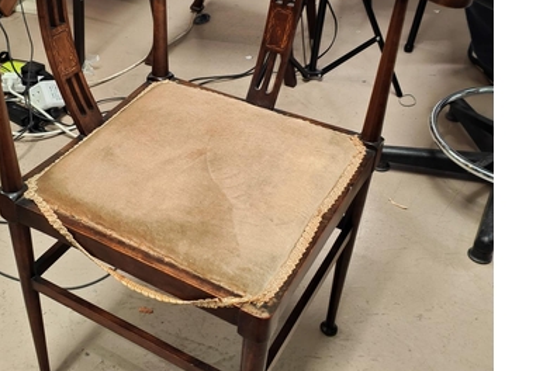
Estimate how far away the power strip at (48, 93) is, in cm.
176.4
